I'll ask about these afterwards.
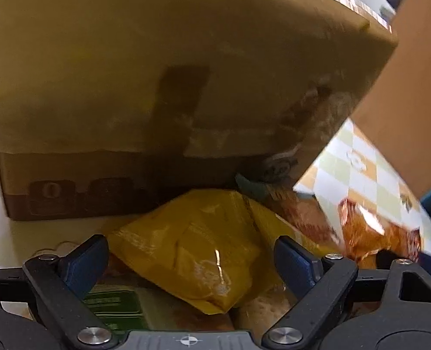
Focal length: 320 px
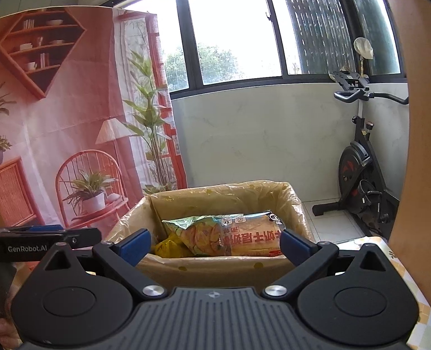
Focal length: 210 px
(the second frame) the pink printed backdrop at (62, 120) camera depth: 797 mm
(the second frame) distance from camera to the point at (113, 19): 901 mm
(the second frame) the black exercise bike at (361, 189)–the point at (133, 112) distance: 1307 mm
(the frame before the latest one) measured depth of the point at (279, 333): 63 mm
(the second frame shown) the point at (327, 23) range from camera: 1257 mm
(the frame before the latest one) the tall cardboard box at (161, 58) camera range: 159 mm
